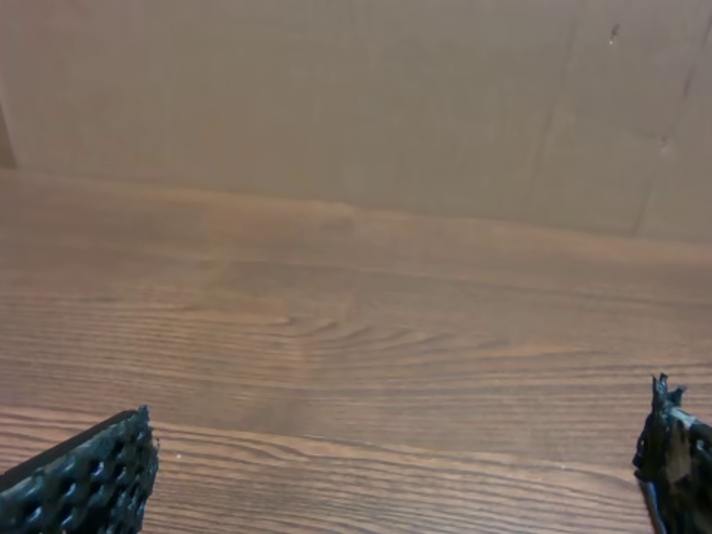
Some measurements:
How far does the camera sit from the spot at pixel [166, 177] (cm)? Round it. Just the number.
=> 63
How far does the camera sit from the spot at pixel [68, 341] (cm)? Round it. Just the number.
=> 37
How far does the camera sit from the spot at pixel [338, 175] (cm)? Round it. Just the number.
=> 61
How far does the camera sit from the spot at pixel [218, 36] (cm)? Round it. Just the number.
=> 55
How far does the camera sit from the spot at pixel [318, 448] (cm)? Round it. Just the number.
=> 29
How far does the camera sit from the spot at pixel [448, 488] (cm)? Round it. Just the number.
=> 27
